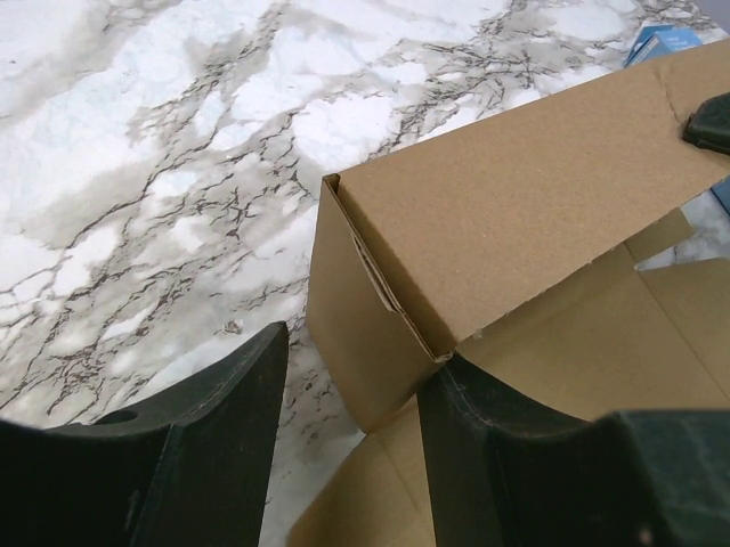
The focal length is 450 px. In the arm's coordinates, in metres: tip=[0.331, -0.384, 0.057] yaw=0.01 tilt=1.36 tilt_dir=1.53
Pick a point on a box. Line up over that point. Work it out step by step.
Box: at (487, 242)
Spot straight below the gripper: (348, 335)
Gap right in the picture ≈ 0.020 m
Gap up in the picture ≈ 0.003 m
Picture right, in the arm's axes = (cos(yaw), sin(yaw)) = (cos(0.01), sin(0.01)) = (1.000, 0.010)
Picture up, in the arm's axes = (-sin(yaw), cos(yaw)) = (-0.010, 1.000)
Move = gap right × picture right + gap up × picture up = 0.020 × (1.000, 0.010) + 0.003 × (-0.010, 1.000) = (0.020, 0.003) m
New position = tip + move = (0.331, -0.384) + (0.020, 0.003) = (0.351, -0.381) m
Distance to move = √(0.020² + 0.003²) = 0.02022 m
Lined up to begin with (within 0.02 m)? 0.02022 ≥ 0.02, so no
